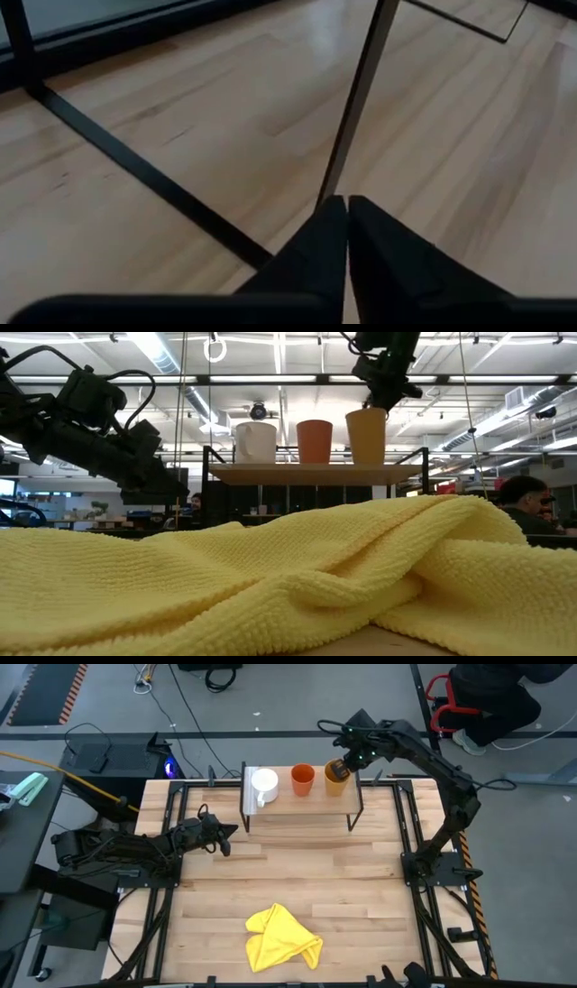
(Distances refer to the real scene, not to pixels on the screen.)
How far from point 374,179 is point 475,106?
14.4cm

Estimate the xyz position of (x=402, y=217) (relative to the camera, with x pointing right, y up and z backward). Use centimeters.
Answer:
(6.5, -3.1, -23.1)

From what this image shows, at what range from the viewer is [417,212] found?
0.235 m

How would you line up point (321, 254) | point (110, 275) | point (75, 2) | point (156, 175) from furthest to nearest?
point (75, 2) > point (156, 175) > point (110, 275) > point (321, 254)

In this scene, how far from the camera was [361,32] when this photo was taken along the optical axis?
0.398 meters

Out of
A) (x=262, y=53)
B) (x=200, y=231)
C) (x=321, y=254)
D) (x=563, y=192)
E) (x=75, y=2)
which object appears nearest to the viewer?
(x=321, y=254)

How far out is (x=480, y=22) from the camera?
1.553ft

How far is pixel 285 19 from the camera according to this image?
38.9 cm

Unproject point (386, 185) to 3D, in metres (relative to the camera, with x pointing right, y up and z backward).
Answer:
(0.059, -0.014, -0.247)

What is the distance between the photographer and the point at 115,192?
214 millimetres

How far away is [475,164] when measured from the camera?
277 millimetres

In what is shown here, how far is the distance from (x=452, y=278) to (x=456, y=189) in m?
0.210

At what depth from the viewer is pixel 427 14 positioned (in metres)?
0.464

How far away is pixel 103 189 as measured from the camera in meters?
0.214

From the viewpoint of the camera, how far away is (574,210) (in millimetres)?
258

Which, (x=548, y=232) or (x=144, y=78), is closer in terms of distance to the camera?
(x=548, y=232)

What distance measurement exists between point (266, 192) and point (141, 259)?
7.2cm

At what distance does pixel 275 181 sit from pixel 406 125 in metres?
0.119

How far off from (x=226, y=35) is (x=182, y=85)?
0.084 meters

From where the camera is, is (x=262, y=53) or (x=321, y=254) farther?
(x=262, y=53)

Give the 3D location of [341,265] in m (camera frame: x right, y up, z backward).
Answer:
(0.009, -0.017, -0.069)

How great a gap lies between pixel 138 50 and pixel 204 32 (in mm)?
60

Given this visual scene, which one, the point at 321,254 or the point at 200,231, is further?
the point at 200,231
